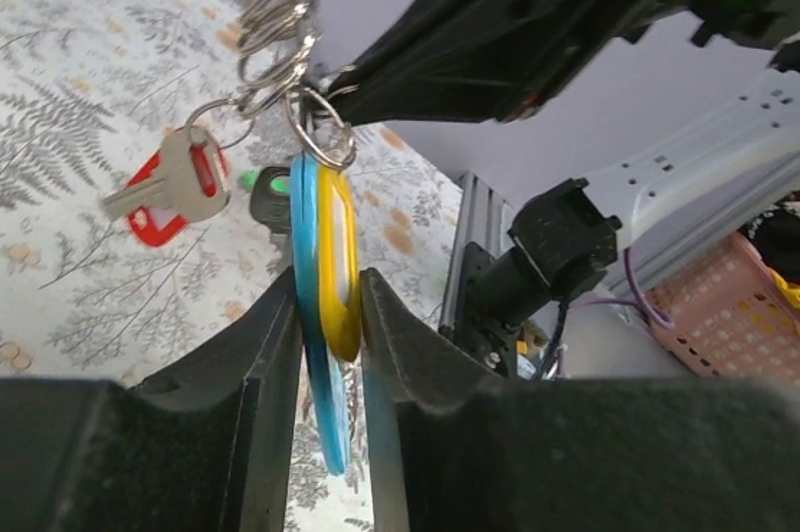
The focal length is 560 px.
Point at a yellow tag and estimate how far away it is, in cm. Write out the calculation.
Pixel: (337, 262)
Edge pixels: (334, 171), (342, 359)
Span in the image = sqrt((342 - 334)**2 + (359 - 171)**2) = 188 px
Actual span ~ 4.1 cm
Distance from the camera = focal length * actual span / span in the image = 560 * 4.1 / 188 = 12.2 cm
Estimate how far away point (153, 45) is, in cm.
53.6
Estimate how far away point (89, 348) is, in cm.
28.7
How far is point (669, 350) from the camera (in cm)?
81.5
